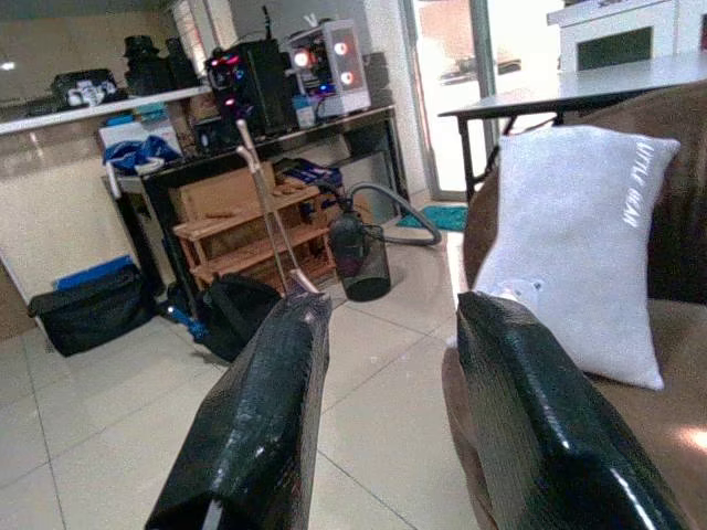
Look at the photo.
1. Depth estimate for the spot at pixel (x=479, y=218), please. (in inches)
33.3 inches
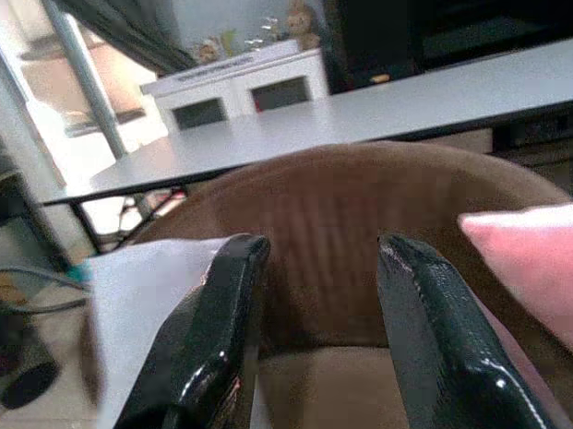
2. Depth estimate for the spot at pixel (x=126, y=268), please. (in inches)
22.4 inches
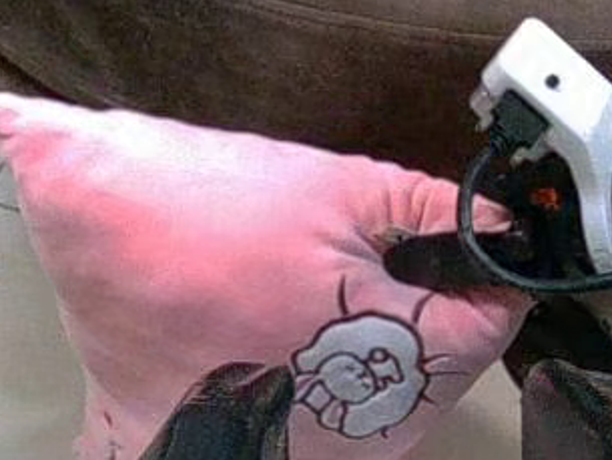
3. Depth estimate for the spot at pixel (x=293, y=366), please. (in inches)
15.8 inches
